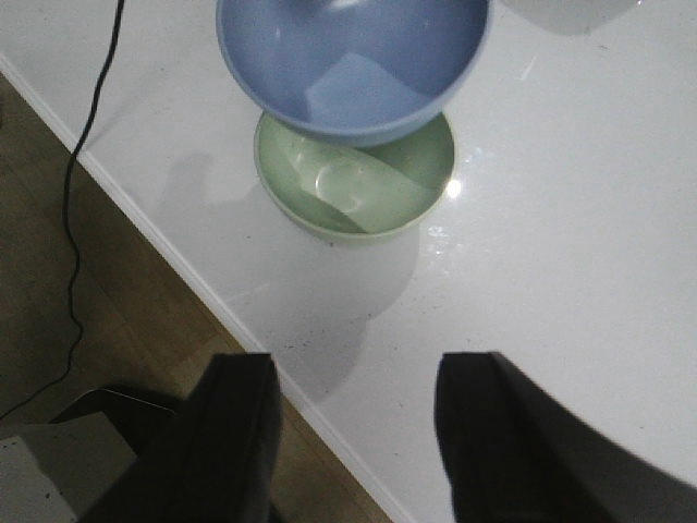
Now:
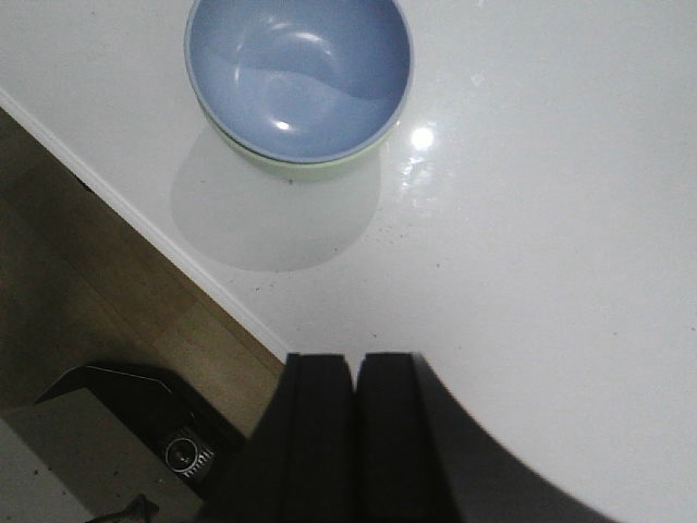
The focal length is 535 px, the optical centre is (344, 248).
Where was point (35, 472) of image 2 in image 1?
[46, 495]
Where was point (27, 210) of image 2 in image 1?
[65, 229]
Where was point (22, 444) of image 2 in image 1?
[37, 464]
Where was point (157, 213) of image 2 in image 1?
[203, 263]
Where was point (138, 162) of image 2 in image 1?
[191, 214]
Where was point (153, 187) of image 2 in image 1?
[201, 239]
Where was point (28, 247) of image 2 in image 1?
[62, 265]
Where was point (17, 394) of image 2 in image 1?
[33, 409]
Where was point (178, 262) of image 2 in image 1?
[218, 312]
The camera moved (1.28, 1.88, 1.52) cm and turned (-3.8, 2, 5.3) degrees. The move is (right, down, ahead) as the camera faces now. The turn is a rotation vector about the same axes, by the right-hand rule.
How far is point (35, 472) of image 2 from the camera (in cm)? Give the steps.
Same point in image 1: (46, 495)
Lens distortion: small
With the camera's turn undone = (46, 495) rotated by (3.8, -2, -5.3) degrees = (53, 484)
Disparity in x = 53 − 35 = 18 px
Pixels from centre = 53 − 344 = -291 px
Depth = (focal length × move right − pixels from centre × move ahead) / disparity = (535 × 1.28 − (-291) × 1.52) / 18 = (684.8 − (-442.32)) / 18 = 1127.12 / 18 = 62.6 cm
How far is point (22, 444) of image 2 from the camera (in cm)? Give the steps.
Same point in image 1: (37, 464)
Lens distortion: small
With the camera's turn undone = (37, 464) rotated by (3.8, -2, -5.3) degrees = (40, 455)
Disparity in x = 40 − 22 = 18 px
Pixels from centre = 40 − 344 = -304 px
Depth = (focal length × move right − pixels from centre × move ahead) / disparity = (535 × 1.28 − (-304) × 1.52) / 18 = (684.8 − (-462.08)) / 18 = 1146.88 / 18 = 63.7 cm
